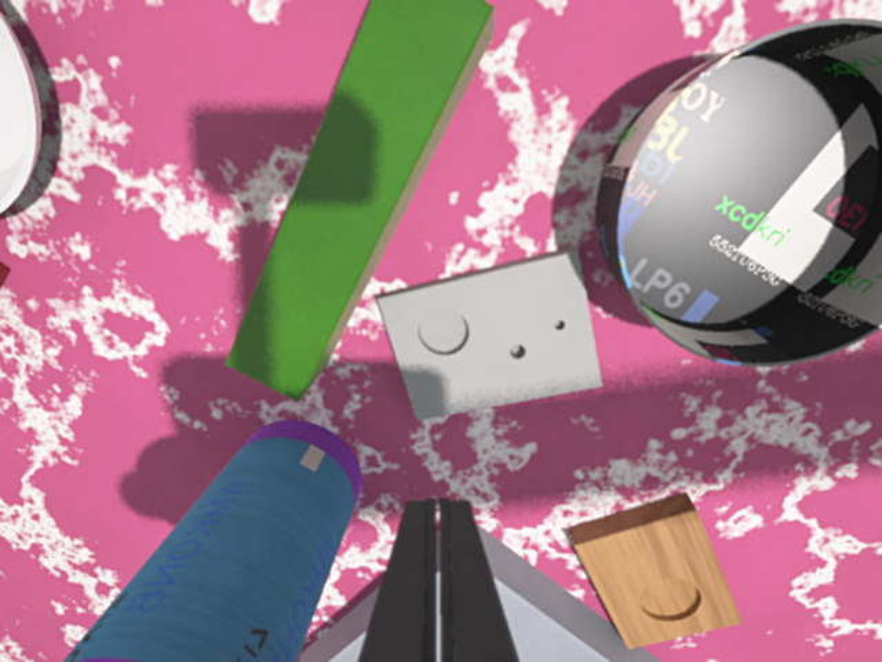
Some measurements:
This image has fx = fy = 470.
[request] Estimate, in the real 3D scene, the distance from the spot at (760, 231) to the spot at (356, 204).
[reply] Roughly 14.4 centimeters.
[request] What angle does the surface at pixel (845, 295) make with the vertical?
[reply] Roughly 2 degrees.
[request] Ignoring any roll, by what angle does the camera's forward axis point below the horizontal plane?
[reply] Roughly 68 degrees.
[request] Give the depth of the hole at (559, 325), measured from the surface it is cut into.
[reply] Roughly 0.4 centimeters.
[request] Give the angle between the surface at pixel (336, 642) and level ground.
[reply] Roughly 90 degrees.
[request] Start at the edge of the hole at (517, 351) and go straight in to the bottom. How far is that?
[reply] Roughly 0.6 centimeters.
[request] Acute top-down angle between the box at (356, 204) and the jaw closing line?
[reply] Roughly 61 degrees.
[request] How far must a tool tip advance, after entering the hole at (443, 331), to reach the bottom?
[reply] Roughly 0.4 centimeters.
